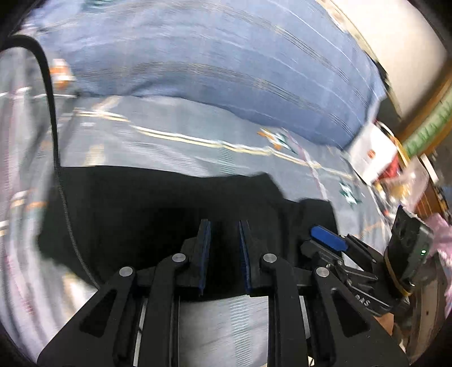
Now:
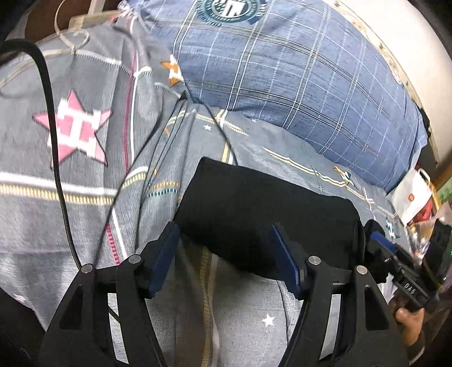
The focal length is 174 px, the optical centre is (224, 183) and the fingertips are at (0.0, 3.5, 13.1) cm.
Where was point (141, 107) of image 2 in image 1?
[18, 130]
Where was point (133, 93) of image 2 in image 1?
[12, 119]
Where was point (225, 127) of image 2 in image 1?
[101, 119]
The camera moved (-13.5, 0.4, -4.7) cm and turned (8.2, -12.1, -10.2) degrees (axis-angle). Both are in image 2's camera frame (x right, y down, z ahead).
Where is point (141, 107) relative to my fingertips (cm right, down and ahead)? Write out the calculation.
Match in image 1: (18, 130)
Lens distortion: too large to triangulate
Estimated depth ≈ 22.5 cm
Right of the camera ≈ -12.7 cm
Down from the camera ≈ -11.7 cm
Offset = (right, down, depth) − fingertips = (-12.7, -11.7, 22.5) − (0.0, 3.5, 13.1) = (-12.7, -15.2, 9.4) cm
Between the fingers? no
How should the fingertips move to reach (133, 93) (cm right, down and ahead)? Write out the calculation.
Match in image 1: (12, 119)
Lens distortion: too large to triangulate
Estimated depth ≈ 21.9 cm
Right of the camera ≈ -14.3 cm
Down from the camera ≈ -14.2 cm
Offset = (right, down, depth) − fingertips = (-14.3, -14.2, 21.9) − (0.0, 3.5, 13.1) = (-14.3, -17.7, 8.8) cm
Between the fingers? no
